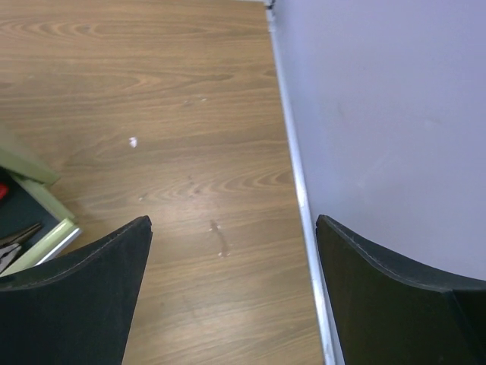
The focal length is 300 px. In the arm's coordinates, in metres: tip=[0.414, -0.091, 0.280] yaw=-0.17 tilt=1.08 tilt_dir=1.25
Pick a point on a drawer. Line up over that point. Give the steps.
Drawer: pixel (27, 204)
Going straight down, the gripper lands at: (186, 235)
Gap right in the image ~ -0.182 m
Gap up in the image ~ 0.035 m
Image right, in the arm's axes = (cos(yaw), sin(yaw)) = (cos(-0.17), sin(-0.17)) = (0.986, -0.169)
Image up, in the arm's axes = (-sin(yaw), cos(yaw)) = (0.169, 0.986)
Move = gap right * image right + gap up * image up = -0.182 * (0.986, -0.169) + 0.035 * (0.169, 0.986) = (-0.174, 0.065) m
Target = tip + move = (0.414, -0.091) + (-0.174, 0.065) = (0.240, -0.026) m
Length of the move = sqrt((-0.174)**2 + 0.065**2) = 0.186 m
Lined up to begin with (within 0.02 m)? 0.186 >= 0.02, so no
